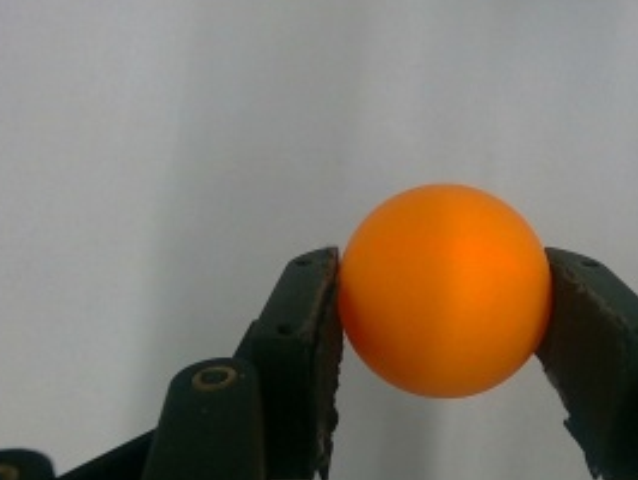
estimated depth of the orange ball near (442, 267) - 7.6 centimeters
gripper opening for the orange ball near (442, 267) - 3.4 centimeters
